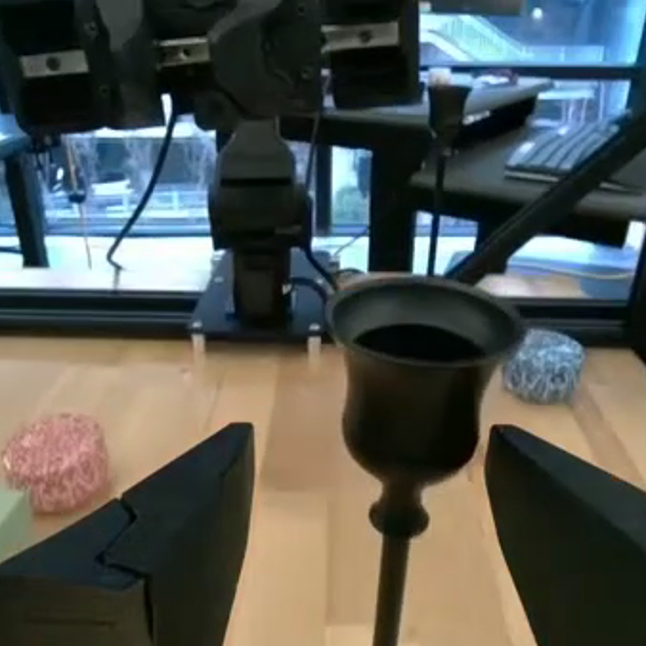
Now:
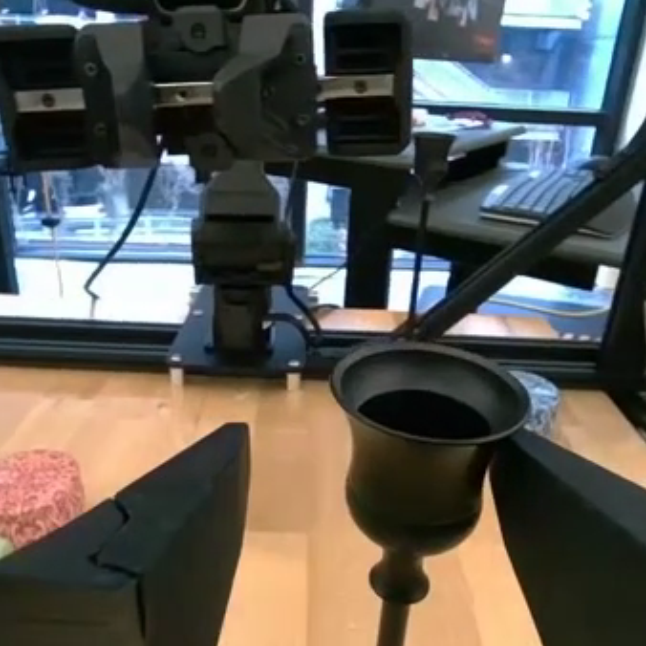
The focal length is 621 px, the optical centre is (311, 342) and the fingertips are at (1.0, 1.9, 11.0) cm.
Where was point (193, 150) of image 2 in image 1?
[201, 109]
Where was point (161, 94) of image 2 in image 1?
[165, 53]
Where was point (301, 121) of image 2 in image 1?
[304, 74]
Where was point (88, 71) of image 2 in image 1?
[90, 31]
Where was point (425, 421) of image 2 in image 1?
[420, 350]
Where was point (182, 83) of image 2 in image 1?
[184, 40]
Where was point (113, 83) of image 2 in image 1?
[111, 40]
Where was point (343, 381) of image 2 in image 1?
[335, 312]
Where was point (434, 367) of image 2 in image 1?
[430, 301]
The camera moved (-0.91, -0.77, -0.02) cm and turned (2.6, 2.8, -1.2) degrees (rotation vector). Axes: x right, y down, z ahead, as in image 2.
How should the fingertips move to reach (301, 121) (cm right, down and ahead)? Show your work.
In image 1: (304, 74)
Lens distortion: small
With the camera's turn undone = (304, 74) rotated by (-2.6, -2.8, 1.2) degrees = (279, 106)
Parallax in x = 279 - 301 = -22 px
Pixels from centre = 279 - 311 = -32 px
Depth = (focal length · move right - pixels from centre · move ahead) / parallax = (621 · (-0.91) - (-32) · (-0.02)) / (-22) = (-565.11 - 0.64) / (-22) = -565.75 / (-22) = 25.7 cm
Right of the camera = (x - centre x) · depth / focal length = (301 - 311) · 25.7 / 621 = -0.4 cm
Down from the camera = (y - centre y) · depth / focal length = (121 - 342) · 25.7 / 621 = -9.1 cm
From the fingertips = (right, down, depth) - fingertips = (-0.4, -9.1, 25.7) - (1.0, 1.9, 11.0) = (-1.4, -11.0, 14.7) cm
If I closed now, would that point be between the fingertips? no
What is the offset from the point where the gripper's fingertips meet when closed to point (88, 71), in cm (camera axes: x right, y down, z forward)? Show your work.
In image 1: (90, 31)
Lens distortion: small
With the camera's turn undone = (90, 31) rotated by (-2.6, -2.8, 1.2) degrees = (67, 55)
Parallax in x = 67 - 88 = -21 px
Pixels from centre = 67 - 311 = -244 px
Depth = (focal length · move right - pixels from centre · move ahead) / parallax = (621 · (-0.91) - (-244) · (-0.02)) / (-21) = (-565.11 - 4.88) / (-21) = -569.99 / (-21) = 27.1 cm
Right of the camera = (x - centre x) · depth / focal length = (88 - 311) · 27.1 / 621 = -9.7 cm
Down from the camera = (y - centre y) · depth / focal length = (71 - 342) · 27.1 / 621 = -11.8 cm
From the fingertips = (right, down, depth) - fingertips = (-9.7, -11.8, 27.1) - (1.0, 1.9, 11.0) = (-10.7, -13.7, 16.1) cm
If I closed now, would that point be between the fingertips? no
